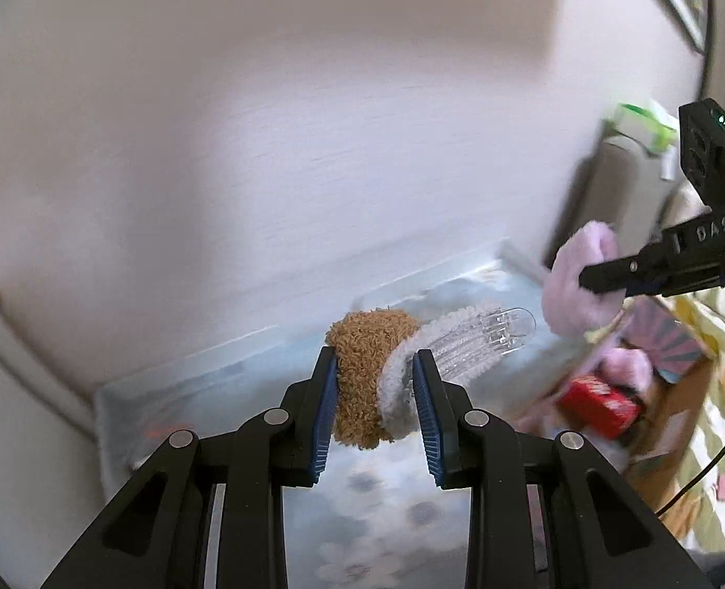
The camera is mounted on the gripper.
<question>If I'm looking through this camera, how far away is the point at column 364, row 173?
[A] 22.8 in
[B] 7.6 in
[C] 13.2 in</question>
<answer>[C]</answer>
<question>If you measured straight from the point at column 161, row 393 to the point at column 364, row 173 with a ruler, what would you get?
[A] 7.4 in
[B] 15.4 in
[C] 1.7 in
[D] 3.6 in</question>
<answer>[B]</answer>
<question>What is the Euclidean distance between the point at column 466, row 431 and the point at column 106, row 279?
[A] 25.9 in
[B] 13.5 in</question>
<answer>[B]</answer>
<question>Checking: how far is the point at column 161, row 393 from my camera right now?
[A] 7.5 in
[B] 14.4 in
[C] 27.5 in</question>
<answer>[B]</answer>
<question>Depth to the point at column 561, row 180, please.
[A] 10.8 in
[B] 19.9 in</question>
<answer>[B]</answer>
<question>Next, the distance between the point at column 561, row 180 and the point at column 558, row 222.
[A] 2.4 in
[B] 4.4 in
[C] 1.3 in</question>
<answer>[B]</answer>
<question>how much further back is the point at column 371, row 228 compared to the point at column 466, row 431
[A] 26.8 in
[B] 12.4 in</question>
<answer>[B]</answer>
